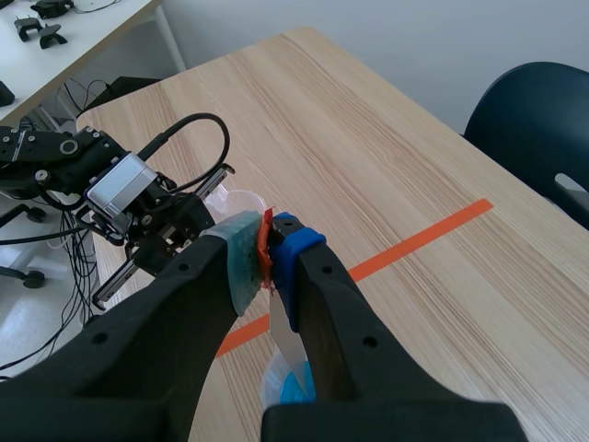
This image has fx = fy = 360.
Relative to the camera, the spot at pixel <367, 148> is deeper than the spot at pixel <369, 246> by 4.5 inches.
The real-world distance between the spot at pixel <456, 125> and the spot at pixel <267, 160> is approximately 26.6 inches.
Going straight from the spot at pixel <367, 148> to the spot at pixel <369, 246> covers 7.6 inches.
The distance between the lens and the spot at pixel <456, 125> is 40.6 inches.
